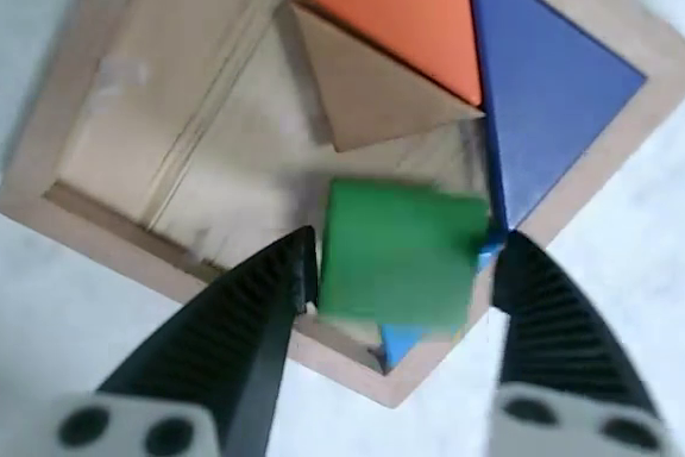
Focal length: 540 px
Edge to edge, the small green square at 401,243 spans 1.5 inches.
